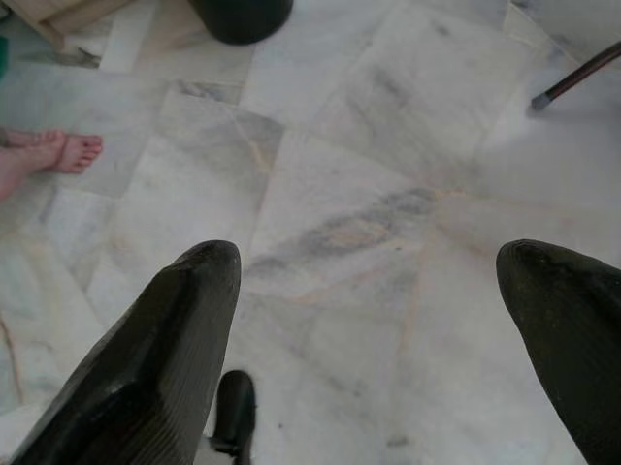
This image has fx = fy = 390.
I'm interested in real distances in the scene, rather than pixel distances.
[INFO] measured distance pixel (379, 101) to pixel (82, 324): 784 millimetres
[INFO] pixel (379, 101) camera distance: 839 millimetres
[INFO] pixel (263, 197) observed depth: 814 millimetres
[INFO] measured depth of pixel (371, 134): 821 millimetres
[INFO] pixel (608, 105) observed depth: 770 millimetres
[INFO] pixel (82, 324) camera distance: 827 millimetres
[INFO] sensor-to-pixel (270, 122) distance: 863 millimetres
